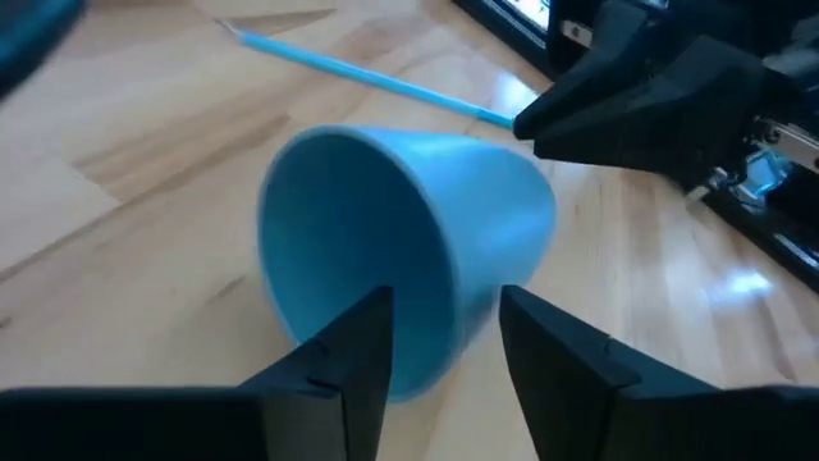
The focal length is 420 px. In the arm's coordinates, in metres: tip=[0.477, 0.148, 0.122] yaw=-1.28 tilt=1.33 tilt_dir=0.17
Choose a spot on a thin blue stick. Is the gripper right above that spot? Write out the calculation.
Thin blue stick: pixel (254, 40)
Spot straight below the gripper: (450, 307)
Gap right in the image ≈ -0.102 m
Gap up in the image ≈ 0.162 m
Image right, in the arm's axes = (cos(yaw), sin(yaw)) = (cos(-1.28), sin(-1.28)) = (0.287, -0.958)
Image up, in the arm's axes = (-sin(yaw), cos(yaw)) = (0.958, 0.287)
Move = gap right · image right + gap up · image up = -0.102 · (0.287, -0.958) + 0.162 · (0.958, 0.287) = (0.126, 0.144) m
Target = tip + move = (0.477, 0.148) + (0.126, 0.144) = (0.603, 0.292) m
Distance to move = √(0.126² + 0.144²) = 0.191 m
Lined up (within 0.02 m)? 0.191 ≥ 0.02, so no
